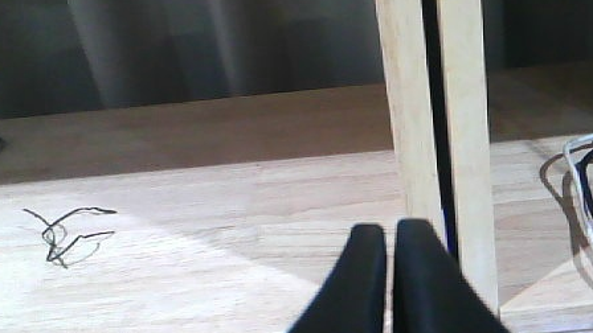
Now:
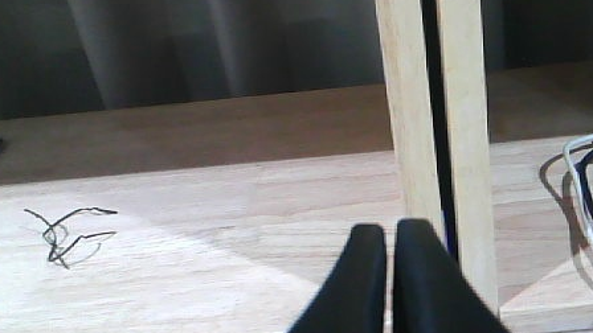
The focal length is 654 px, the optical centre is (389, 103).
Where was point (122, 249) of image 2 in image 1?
[121, 248]
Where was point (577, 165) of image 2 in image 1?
[578, 165]
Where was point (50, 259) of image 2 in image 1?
[49, 259]
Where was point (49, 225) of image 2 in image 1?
[48, 224]
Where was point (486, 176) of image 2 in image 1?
[486, 175]
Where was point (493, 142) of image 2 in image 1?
[493, 141]
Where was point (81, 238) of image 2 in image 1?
[80, 238]
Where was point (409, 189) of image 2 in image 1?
[409, 189]
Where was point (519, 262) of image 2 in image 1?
[519, 262]
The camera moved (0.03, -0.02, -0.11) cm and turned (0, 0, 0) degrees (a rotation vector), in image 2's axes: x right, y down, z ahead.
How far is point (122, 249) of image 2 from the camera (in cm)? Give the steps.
Match in image 1: (121, 248)
Lens distortion: small
Corrected for the turn = (121, 248) rotated by (0, 0, 0) degrees = (121, 248)
Shift in x = 121 - 122 = -1 px, too small to triangulate
Depth ≈ 42.0 cm
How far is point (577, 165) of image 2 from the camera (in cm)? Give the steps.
Match in image 1: (578, 165)
Lens distortion: small
Corrected for the turn = (578, 165) rotated by (0, 0, 0) degrees = (578, 165)
Shift in x = 578 - 577 = 1 px, too small to triangulate
Depth ≈ 43.8 cm
